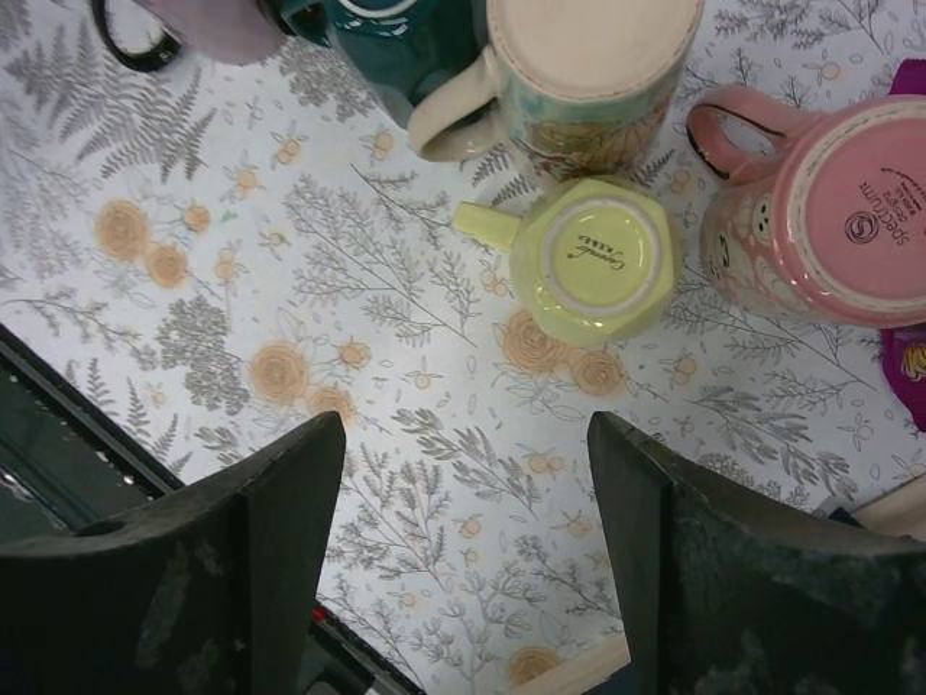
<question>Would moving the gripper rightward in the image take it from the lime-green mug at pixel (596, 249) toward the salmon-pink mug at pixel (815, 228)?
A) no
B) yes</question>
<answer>B</answer>
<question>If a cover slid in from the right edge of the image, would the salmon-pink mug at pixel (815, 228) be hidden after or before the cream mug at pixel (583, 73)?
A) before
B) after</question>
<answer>A</answer>
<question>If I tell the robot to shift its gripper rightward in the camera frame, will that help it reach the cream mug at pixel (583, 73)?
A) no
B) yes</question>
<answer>B</answer>
